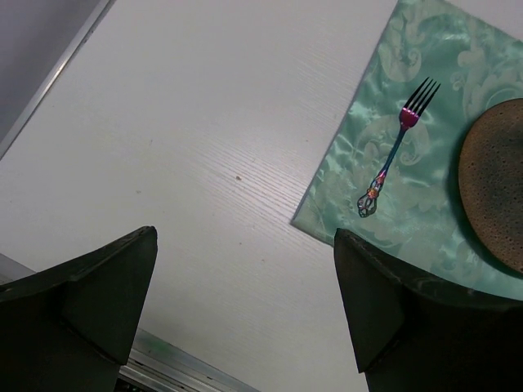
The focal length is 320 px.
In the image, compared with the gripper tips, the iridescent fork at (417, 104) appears higher.
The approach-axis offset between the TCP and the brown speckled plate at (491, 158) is 9.3 inches.
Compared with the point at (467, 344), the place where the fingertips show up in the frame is higher.
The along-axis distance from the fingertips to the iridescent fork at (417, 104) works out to 11.6 inches.
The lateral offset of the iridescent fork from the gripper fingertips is 8.8 inches right.
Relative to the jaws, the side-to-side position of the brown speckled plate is 12.8 inches right.
